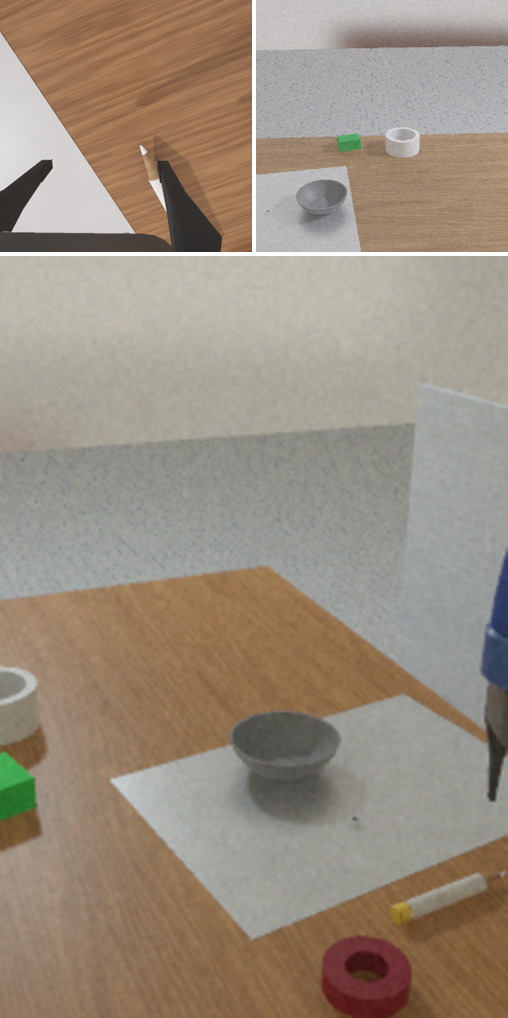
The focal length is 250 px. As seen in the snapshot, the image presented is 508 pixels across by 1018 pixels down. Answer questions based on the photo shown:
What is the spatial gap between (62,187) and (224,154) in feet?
0.458

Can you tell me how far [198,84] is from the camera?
18.6 centimetres

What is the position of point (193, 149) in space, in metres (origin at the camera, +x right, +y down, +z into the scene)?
(0.056, 0.019, 0.201)

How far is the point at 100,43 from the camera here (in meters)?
0.179

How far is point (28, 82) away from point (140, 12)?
0.317 feet

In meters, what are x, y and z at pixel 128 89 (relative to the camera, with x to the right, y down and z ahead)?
(0.002, -0.028, 0.188)

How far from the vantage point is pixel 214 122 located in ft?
0.637

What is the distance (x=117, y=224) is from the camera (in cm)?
22.2

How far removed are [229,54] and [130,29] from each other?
0.075 meters

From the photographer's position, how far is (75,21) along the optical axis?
0.175m

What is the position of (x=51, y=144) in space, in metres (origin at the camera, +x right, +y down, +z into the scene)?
(-0.060, 0.015, 0.201)

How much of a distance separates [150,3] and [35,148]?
0.141 meters

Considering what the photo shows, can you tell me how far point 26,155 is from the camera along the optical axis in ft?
0.669

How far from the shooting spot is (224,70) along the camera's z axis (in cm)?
18.3

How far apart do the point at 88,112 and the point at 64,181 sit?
0.210 feet

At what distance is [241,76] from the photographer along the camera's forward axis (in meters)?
0.184

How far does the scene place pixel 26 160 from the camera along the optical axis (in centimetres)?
20.5
